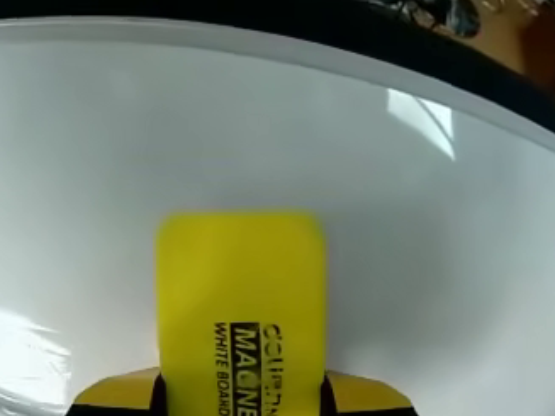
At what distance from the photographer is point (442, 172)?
0.17m

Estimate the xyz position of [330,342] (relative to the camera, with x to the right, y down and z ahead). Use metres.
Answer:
(0.024, 0.058, 0.149)

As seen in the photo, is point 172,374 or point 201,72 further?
point 201,72

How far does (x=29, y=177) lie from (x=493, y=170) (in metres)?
0.24

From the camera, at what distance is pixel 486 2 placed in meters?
1.20

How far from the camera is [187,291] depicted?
0.09 metres

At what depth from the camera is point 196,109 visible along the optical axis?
0.499ft

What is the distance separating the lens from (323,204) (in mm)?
157

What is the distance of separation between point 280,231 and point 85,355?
0.10 m

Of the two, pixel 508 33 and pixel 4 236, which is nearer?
pixel 4 236

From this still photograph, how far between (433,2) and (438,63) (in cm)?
129.5

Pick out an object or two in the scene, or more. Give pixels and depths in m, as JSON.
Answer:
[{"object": "eraser", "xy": [243, 367], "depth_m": 0.088}]

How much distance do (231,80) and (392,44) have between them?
98mm

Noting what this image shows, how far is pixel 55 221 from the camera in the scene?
0.432 ft

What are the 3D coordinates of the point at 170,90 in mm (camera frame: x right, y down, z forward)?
(-47, -53, 151)

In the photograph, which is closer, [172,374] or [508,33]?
[172,374]

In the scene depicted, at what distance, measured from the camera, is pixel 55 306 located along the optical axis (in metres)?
0.13

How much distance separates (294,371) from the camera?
3.54 inches
